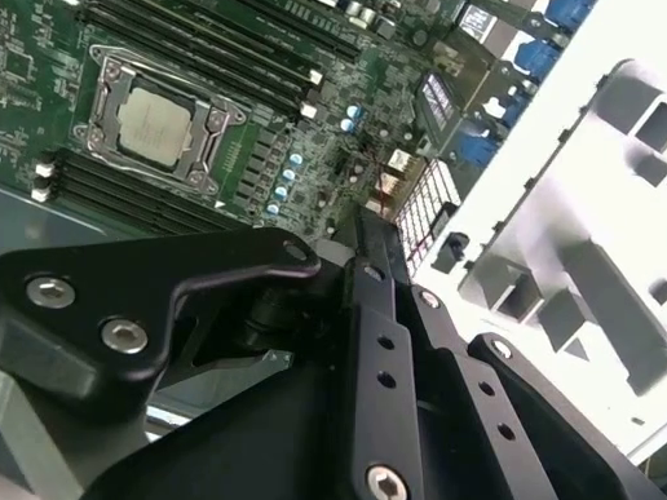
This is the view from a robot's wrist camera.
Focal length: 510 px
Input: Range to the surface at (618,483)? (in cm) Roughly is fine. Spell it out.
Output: Nine centimetres
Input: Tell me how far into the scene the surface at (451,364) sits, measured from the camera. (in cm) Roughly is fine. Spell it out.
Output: Ten centimetres
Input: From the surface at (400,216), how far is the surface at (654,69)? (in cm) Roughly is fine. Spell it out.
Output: Nineteen centimetres
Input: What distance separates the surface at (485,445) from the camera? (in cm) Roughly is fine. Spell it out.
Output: Eight centimetres
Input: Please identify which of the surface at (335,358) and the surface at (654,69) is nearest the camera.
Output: The surface at (335,358)
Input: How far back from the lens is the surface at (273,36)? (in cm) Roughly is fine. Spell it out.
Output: Thirty-one centimetres
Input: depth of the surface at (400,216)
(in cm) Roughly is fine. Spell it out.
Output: Thirty-two centimetres
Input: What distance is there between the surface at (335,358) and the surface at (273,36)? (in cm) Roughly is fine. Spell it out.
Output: Twenty-six centimetres
